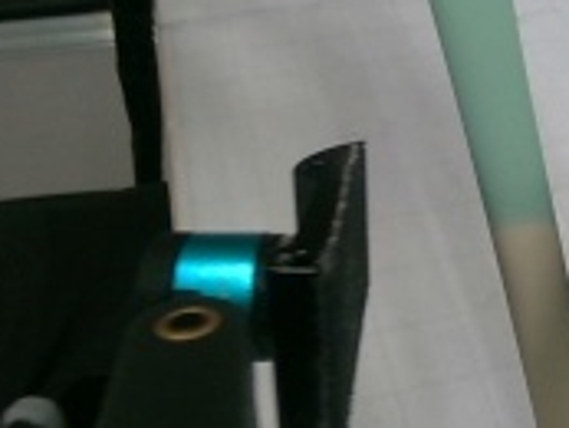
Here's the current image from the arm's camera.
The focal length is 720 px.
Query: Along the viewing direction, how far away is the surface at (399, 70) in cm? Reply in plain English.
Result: The photo places the surface at (399, 70) at a depth of 27.9 cm.
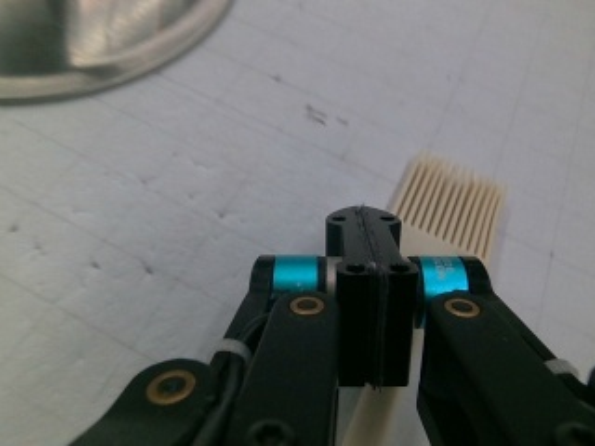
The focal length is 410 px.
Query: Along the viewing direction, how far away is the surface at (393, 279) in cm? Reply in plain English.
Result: The photo places the surface at (393, 279) at a depth of 7.0 cm.
